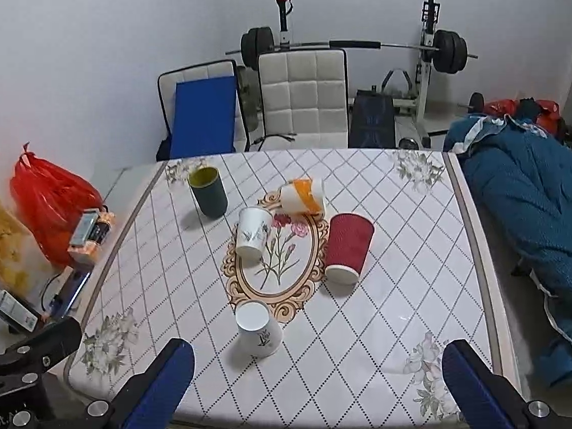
**Question:** To pick up the white paper cup @ column 309, row 203, how wide is it across?
**Answer:** ~9.1 centimetres

